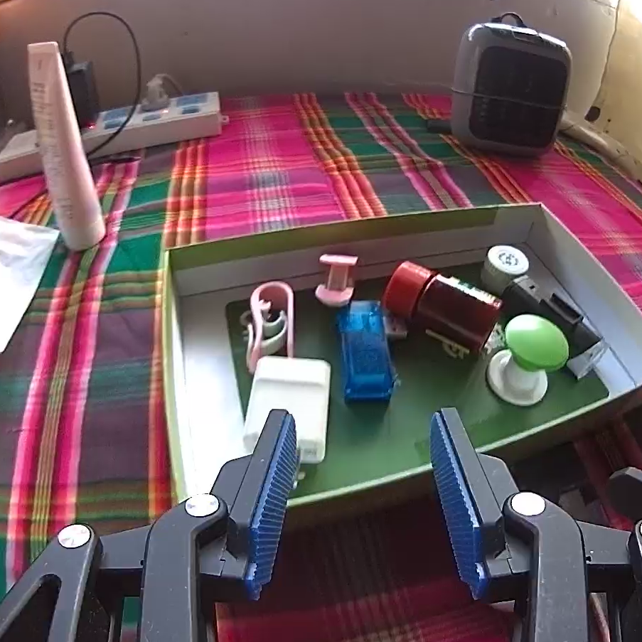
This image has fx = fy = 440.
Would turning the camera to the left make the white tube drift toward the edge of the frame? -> no
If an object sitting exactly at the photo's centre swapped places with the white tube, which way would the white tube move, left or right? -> right
